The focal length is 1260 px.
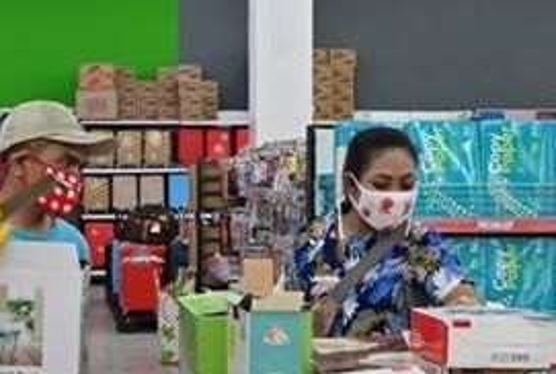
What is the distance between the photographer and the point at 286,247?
24.5 ft

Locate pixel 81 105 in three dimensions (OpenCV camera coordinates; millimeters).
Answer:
(-2476, -1014, 15830)

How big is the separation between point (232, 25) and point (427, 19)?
8.81 ft

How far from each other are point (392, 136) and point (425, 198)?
9.28 feet

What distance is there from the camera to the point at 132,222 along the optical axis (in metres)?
13.4

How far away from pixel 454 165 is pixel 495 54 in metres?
11.6

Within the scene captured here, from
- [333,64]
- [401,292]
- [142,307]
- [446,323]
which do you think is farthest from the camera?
[333,64]

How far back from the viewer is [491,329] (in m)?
2.19

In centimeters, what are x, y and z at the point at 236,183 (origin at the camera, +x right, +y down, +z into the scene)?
(-35, -2, 1080)

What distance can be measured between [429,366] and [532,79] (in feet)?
52.3

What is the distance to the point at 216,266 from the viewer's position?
384 inches

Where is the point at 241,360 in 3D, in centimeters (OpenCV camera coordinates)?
(-6, 30, 217)

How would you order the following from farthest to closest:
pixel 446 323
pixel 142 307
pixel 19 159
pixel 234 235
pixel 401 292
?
pixel 142 307, pixel 234 235, pixel 401 292, pixel 19 159, pixel 446 323

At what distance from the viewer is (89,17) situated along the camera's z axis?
56.4ft

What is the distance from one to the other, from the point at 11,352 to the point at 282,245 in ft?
18.4

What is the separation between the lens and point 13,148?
283cm

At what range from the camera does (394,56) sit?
17.5 m

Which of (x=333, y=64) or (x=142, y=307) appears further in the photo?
(x=333, y=64)

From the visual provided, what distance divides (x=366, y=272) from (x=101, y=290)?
42.3ft

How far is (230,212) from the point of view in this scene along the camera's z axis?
432 inches

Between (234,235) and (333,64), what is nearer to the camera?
(234,235)

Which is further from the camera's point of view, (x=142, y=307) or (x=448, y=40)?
(x=448, y=40)

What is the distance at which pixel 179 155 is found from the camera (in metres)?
16.2
